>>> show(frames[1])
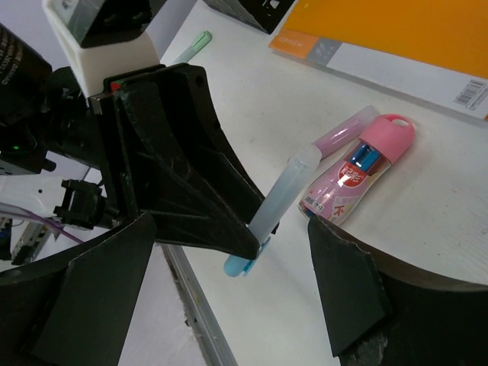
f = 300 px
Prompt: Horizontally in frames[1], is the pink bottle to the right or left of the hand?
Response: Right

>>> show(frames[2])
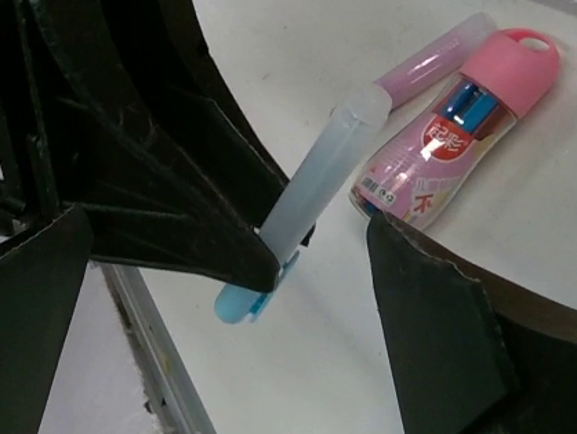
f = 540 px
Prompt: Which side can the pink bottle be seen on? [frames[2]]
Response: Right

